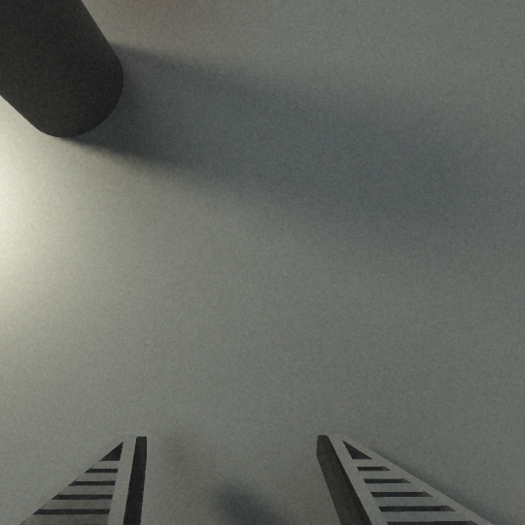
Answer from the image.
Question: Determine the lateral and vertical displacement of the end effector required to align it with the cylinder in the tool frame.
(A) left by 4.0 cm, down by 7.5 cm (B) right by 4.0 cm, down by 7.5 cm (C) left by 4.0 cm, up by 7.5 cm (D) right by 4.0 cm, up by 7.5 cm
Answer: C

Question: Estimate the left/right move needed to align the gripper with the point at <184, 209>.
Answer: left by 0.9 cm

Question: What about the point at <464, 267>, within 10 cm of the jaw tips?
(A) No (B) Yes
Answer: B

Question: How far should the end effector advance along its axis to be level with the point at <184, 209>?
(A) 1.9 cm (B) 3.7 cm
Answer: B

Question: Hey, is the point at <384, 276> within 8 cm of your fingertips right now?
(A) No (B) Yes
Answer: B

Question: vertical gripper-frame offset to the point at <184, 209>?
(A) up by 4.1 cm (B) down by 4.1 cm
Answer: A

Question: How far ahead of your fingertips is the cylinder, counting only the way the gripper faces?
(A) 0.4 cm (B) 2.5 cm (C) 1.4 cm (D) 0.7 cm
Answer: B

